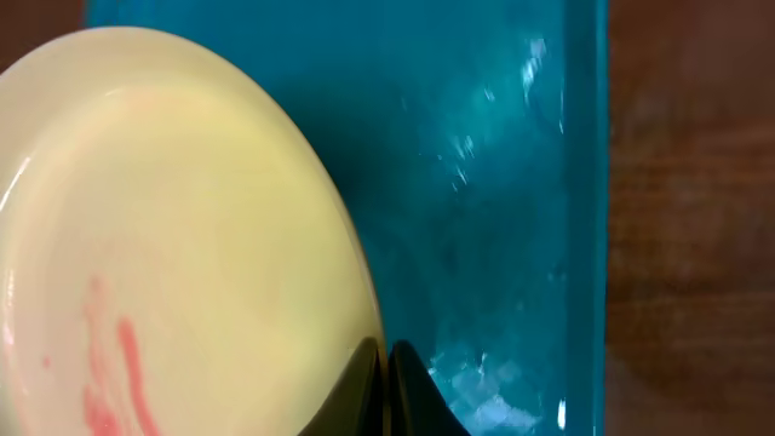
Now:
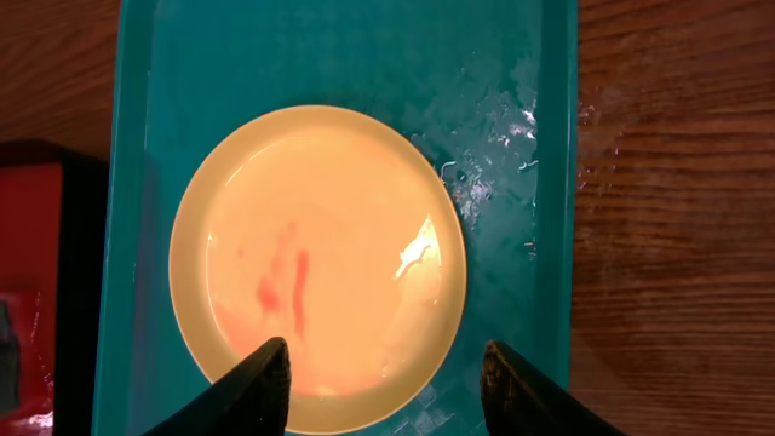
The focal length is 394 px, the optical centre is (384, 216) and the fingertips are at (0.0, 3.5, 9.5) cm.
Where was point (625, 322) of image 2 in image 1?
[657, 339]
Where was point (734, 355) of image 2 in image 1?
[766, 365]
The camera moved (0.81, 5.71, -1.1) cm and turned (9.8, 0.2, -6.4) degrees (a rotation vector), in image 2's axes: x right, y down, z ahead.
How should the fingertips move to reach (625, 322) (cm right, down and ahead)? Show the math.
Match in image 1: (657, 339)
Lens distortion: small
Without the rotation = (657, 339) rotated by (-9.8, -0.2, 6.4) degrees = (656, 451)
Parallax in y = 451 − 322 = 129 px
Pixels from centre = 451 − 216 = 235 px
Depth = (focal length × move down − pixels from centre × move ahead) ÷ parallax = (394 × 5.71 − 235 × (-1.1)) ÷ 129 = (2249.74 − (-258.5)) ÷ 129 = 2508.24 ÷ 129 = 19.4 cm
Right of the camera ≈ 12.0 cm
Down from the camera ≈ 5.3 cm
From the fingertips = (right, down, depth) − fingertips = (12.0, 5.3, 19.4) − (0.0, 3.5, 9.5) = (12.0, 1.8, 9.9) cm
Between the fingers? no
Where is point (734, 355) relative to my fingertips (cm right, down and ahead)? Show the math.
Match in image 1: (766, 365)
Lens distortion: small
Without the rotation = (766, 365) rotated by (-9.8, -0.2, 6.4) degrees = (775, 495)
Parallax in y = 495 − 355 = 140 px
Pixels from centre = 495 − 216 = 279 px
Depth = (focal length × move down − pixels from centre × move ahead) ÷ parallax = (394 × 5.71 − 279 × (-1.1)) ÷ 140 = (2249.74 − (-306.9)) ÷ 140 = 2556.64 ÷ 140 = 18.3 cm
Right of the camera ≈ 16.5 cm
Down from the camera ≈ 6.5 cm
From the fingertips = (right, down, depth) − fingertips = (16.5, 6.5, 18.3) − (0.0, 3.5, 9.5) = (16.5, 3.0, 8.8) cm
Between the fingers? no
